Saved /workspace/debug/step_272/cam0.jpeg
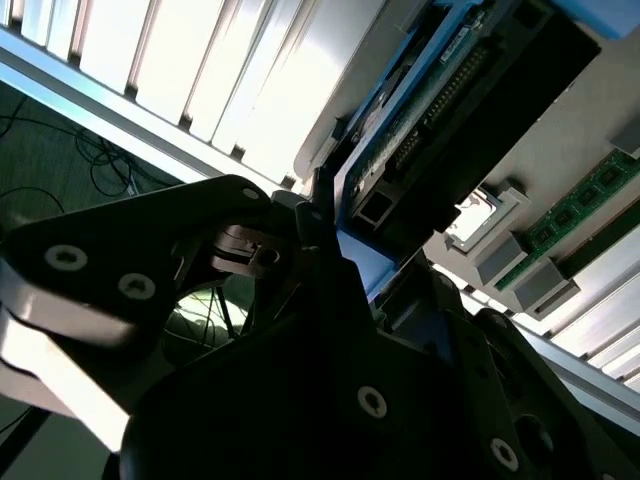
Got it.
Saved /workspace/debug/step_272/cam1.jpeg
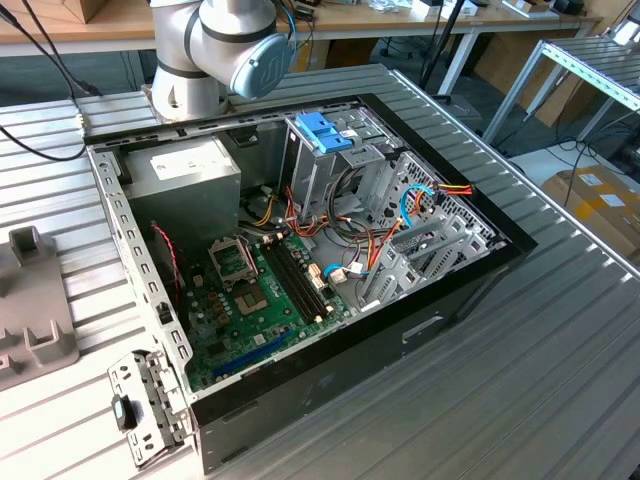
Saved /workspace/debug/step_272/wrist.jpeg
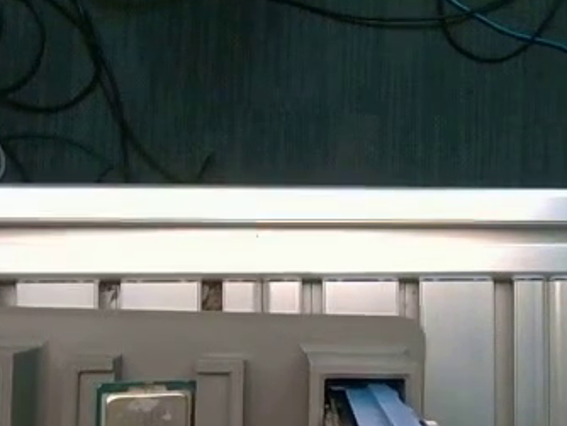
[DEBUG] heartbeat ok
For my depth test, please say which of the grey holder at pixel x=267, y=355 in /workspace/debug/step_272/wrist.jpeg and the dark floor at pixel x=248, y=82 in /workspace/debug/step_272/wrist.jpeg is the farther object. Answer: the dark floor
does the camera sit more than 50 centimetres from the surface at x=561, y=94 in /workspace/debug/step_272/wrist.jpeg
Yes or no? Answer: yes
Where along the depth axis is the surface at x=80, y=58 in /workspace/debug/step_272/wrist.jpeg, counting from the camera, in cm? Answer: 115.7 centimetres
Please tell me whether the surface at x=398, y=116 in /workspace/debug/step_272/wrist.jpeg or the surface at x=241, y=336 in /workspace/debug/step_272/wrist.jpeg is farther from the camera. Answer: the surface at x=398, y=116 in /workspace/debug/step_272/wrist.jpeg
